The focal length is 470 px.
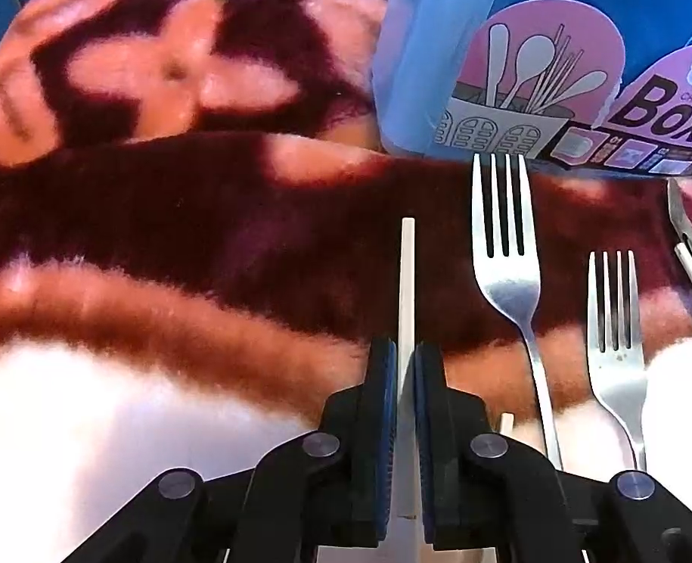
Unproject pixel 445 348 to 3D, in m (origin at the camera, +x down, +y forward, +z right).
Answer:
(0.020, 0.133, 0.028)

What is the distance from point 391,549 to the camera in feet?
0.370

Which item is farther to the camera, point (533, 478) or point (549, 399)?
point (549, 399)

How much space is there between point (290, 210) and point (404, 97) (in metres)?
0.053

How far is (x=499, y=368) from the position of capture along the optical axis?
133 mm

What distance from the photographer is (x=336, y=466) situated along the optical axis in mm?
80

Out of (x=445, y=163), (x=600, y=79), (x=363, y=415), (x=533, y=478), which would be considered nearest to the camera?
(x=533, y=478)

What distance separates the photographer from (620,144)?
0.487 ft

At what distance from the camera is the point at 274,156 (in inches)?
6.02

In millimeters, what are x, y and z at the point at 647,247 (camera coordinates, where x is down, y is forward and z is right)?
(-11, 156, 118)

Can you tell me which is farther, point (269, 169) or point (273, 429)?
point (269, 169)

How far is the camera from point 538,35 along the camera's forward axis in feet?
0.348

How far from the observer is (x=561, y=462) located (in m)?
0.124

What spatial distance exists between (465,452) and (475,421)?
0.012 metres

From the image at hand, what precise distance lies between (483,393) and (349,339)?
0.042 m

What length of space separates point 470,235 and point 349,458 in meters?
0.091

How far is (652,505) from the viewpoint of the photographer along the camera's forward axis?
5.9cm
